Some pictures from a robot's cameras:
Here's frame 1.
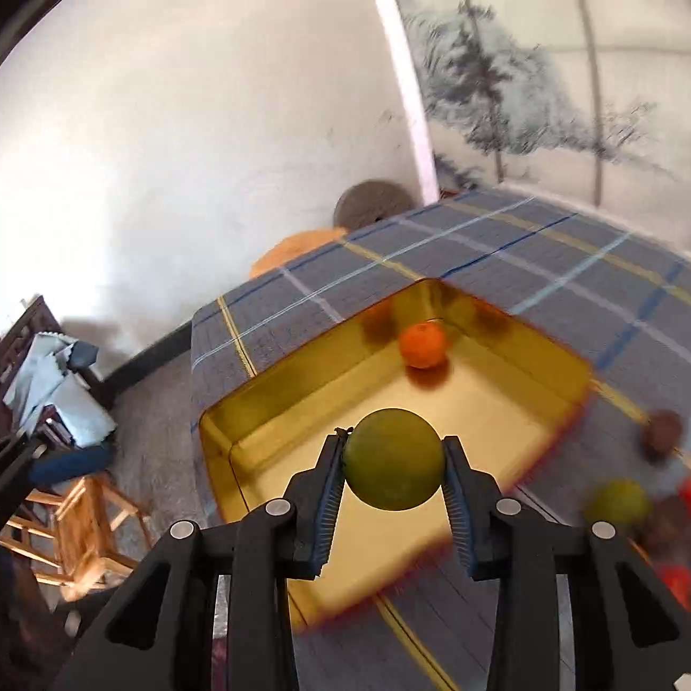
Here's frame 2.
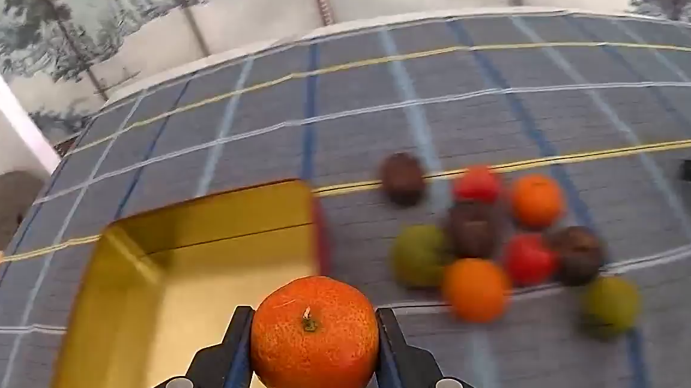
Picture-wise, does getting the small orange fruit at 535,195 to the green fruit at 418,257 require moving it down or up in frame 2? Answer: down
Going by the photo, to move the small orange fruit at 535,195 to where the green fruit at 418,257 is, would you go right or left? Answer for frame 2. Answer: left
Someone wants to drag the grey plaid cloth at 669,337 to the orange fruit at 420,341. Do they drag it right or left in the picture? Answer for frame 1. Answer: left
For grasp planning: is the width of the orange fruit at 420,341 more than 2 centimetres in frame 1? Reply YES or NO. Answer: YES
